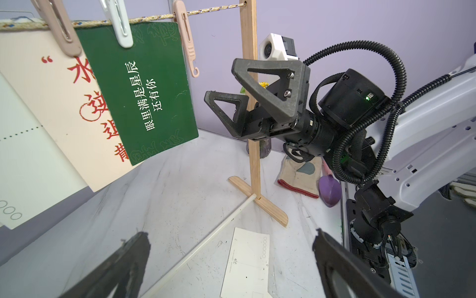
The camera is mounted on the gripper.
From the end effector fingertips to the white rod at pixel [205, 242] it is 372 mm.
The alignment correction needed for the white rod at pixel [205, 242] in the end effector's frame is 71 mm to the left and 300 mm down.
